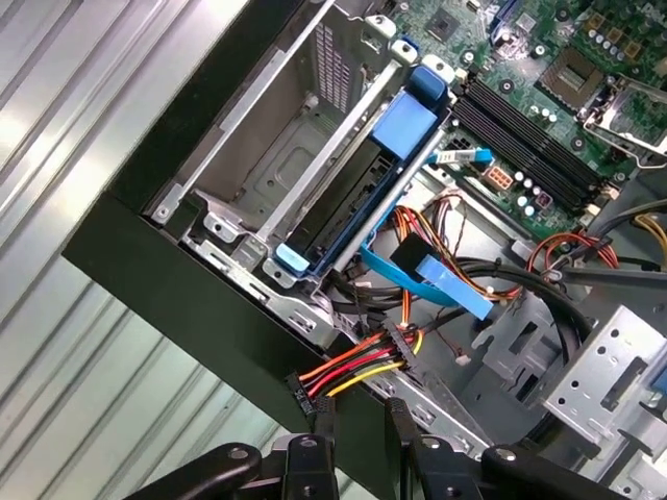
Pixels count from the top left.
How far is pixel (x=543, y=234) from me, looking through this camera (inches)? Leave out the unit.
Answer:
13.1
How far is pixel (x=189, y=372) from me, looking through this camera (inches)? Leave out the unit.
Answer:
14.1
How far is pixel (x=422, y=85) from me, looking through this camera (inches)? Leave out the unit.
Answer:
7.5
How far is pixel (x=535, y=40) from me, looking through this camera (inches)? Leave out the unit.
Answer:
13.1
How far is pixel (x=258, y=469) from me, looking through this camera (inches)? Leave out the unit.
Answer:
4.0
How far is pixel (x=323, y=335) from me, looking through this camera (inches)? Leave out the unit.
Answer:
7.3
